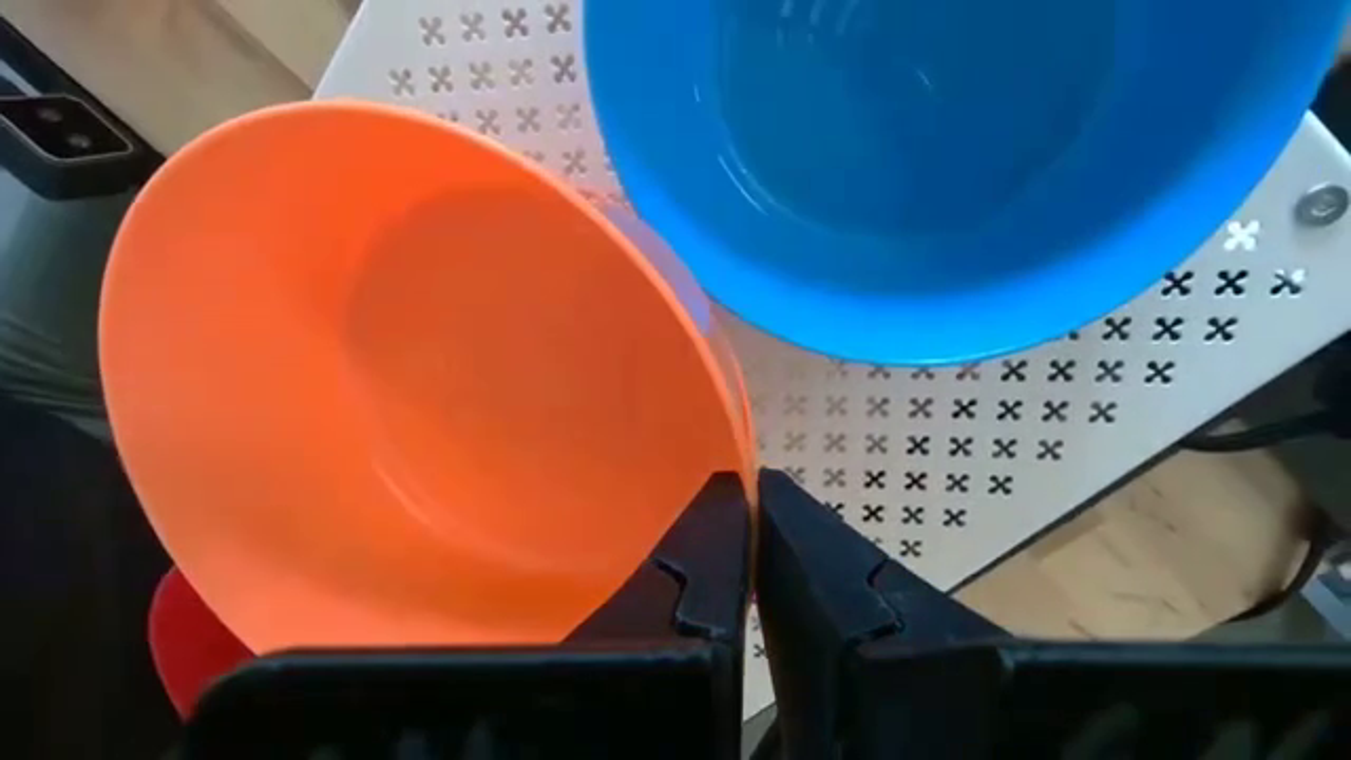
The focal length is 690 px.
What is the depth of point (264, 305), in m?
0.14
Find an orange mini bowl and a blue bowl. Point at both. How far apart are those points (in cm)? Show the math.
Orange mini bowl: pixel (429, 410), depth ≈ 15.4 cm
Blue bowl: pixel (925, 172), depth ≈ 15.7 cm
Offset across the image ≈ 12.5 cm
Depth offset = 15.7 - 15.4 = 0.3 cm
Total distance = √(offset across the image² + depth offset²) = √(12.5² + 0.3²) = 12.5 cm
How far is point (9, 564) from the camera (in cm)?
44.7
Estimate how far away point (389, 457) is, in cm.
15.7
